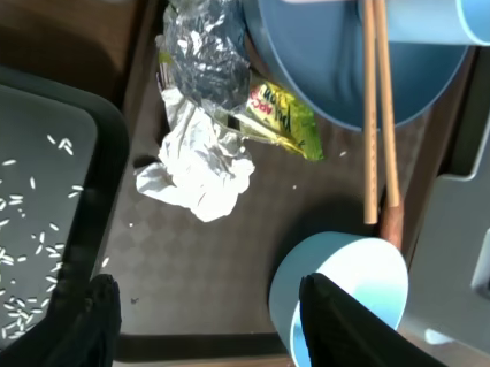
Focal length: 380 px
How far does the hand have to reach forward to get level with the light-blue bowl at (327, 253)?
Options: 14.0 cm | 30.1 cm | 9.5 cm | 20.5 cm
14.0 cm
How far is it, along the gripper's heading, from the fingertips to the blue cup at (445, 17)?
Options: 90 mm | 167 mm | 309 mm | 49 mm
167 mm
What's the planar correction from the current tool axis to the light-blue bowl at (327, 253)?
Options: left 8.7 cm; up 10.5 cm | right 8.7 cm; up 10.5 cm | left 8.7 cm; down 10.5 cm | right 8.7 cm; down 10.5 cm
right 8.7 cm; down 10.5 cm
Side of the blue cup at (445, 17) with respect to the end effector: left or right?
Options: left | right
right
